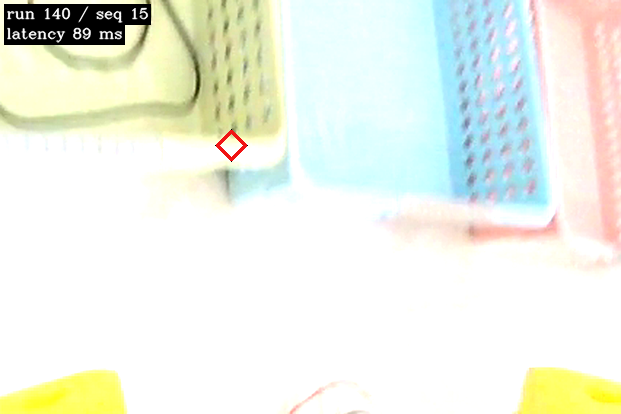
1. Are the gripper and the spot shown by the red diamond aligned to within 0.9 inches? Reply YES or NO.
NO
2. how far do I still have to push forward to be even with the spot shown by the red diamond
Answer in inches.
6.4 inches
